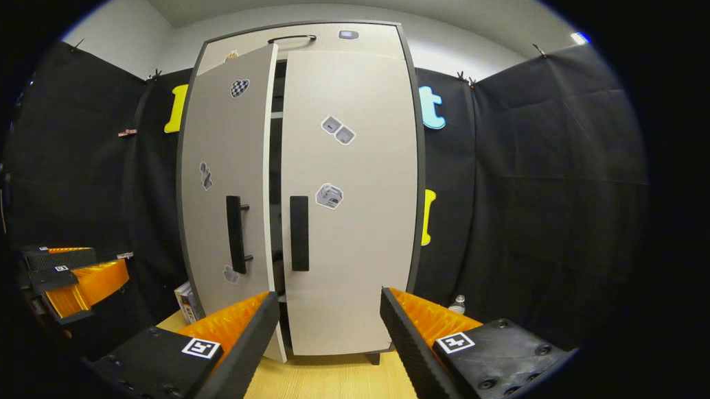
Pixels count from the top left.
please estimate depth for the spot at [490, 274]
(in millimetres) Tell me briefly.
Measured from the camera, the spot at [490, 274] is 958 millimetres away.
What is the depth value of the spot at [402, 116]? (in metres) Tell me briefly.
The spot at [402, 116] is at a depth of 0.407 metres.
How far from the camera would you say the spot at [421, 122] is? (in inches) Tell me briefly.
From the lens, the spot at [421, 122] is about 16.5 inches away.
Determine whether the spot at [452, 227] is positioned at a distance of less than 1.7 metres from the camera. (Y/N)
Y.
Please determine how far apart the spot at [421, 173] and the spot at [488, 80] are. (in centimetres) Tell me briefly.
The 3D distance between the spot at [421, 173] and the spot at [488, 80] comes to 113.8 centimetres.
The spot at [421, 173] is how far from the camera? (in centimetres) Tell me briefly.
From where the picture was taken, the spot at [421, 173] is about 42.4 centimetres away.
